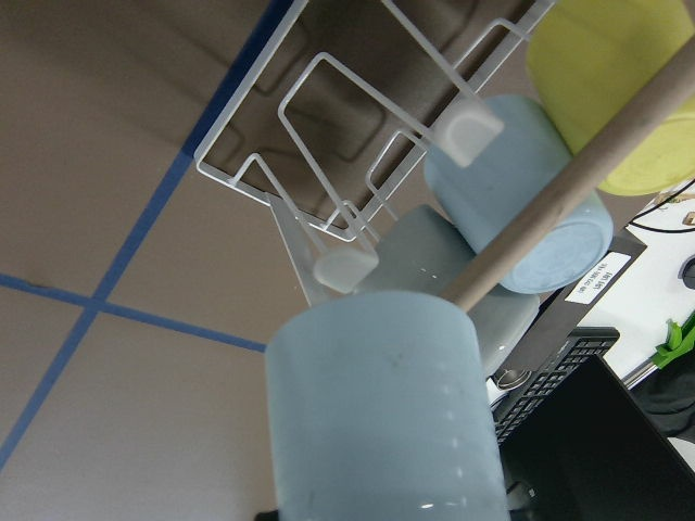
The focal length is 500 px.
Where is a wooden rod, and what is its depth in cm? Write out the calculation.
Pixel: (667, 91)
Opposite edges: (567, 165), (591, 189)
Apparent size = sqrt((591 - 567)^2 + (189 - 165)^2) = 34 px
True size: about 1.2 cm
Distance from the camera = focal length * true size / apparent size = 500 * 1.2 / 34 = 17.6 cm
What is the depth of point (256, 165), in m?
0.329
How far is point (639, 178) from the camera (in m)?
0.221
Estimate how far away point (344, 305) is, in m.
0.123
